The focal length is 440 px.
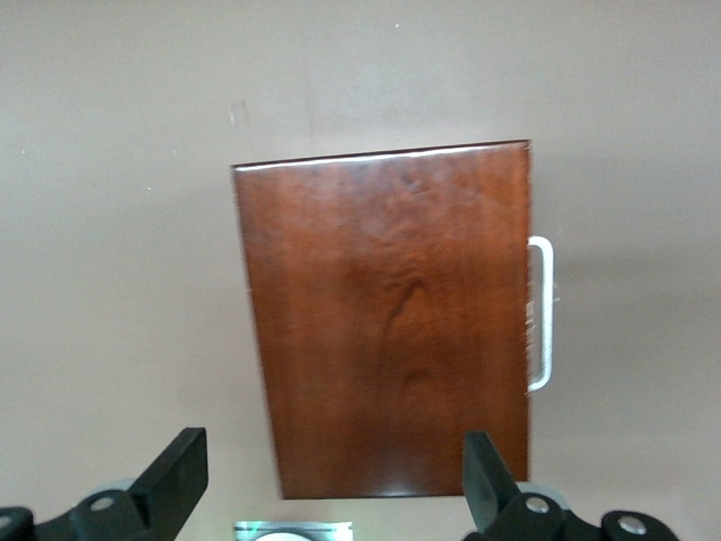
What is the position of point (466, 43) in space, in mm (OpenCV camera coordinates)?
(127, -285, 533)

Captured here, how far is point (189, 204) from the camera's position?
0.604 metres

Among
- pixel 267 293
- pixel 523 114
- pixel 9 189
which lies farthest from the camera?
pixel 9 189

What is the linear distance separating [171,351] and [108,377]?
117 mm

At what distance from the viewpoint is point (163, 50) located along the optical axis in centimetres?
56.0

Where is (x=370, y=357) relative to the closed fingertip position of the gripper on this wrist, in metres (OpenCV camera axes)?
(0.016, 0.016, 0.248)

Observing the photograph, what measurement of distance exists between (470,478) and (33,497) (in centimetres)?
90.0

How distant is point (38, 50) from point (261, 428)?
0.608 m

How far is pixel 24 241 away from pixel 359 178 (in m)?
0.558

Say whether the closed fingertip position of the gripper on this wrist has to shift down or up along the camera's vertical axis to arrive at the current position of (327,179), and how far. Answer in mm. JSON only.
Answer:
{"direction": "up", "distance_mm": 145}

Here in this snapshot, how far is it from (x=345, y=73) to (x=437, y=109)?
0.413ft

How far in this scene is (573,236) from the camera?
0.577 metres

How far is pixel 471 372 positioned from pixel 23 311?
0.669 m

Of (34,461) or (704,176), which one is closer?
(704,176)

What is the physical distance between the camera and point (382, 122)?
56.1cm

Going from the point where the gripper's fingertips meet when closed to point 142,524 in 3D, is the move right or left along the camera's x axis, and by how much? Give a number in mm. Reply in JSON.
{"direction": "left", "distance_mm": 42}

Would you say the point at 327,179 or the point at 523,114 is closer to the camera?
the point at 327,179

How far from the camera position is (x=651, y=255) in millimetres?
575

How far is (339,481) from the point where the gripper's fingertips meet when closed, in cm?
32.0

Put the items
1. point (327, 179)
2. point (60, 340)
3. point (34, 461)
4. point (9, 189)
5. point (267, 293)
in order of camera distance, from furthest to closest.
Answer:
1. point (34, 461)
2. point (60, 340)
3. point (9, 189)
4. point (267, 293)
5. point (327, 179)

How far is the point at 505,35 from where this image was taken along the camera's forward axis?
0.529 meters

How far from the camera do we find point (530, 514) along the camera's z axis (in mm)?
100

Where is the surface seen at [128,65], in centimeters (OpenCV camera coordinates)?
(-30.8, -27.4, 56.7)

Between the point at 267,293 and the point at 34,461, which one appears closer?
the point at 267,293

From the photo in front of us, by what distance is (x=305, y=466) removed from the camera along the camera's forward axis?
44.5 cm

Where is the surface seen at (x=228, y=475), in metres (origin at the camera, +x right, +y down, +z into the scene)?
(-0.219, 0.322, 0.700)

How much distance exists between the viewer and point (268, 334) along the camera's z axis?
41.5 centimetres
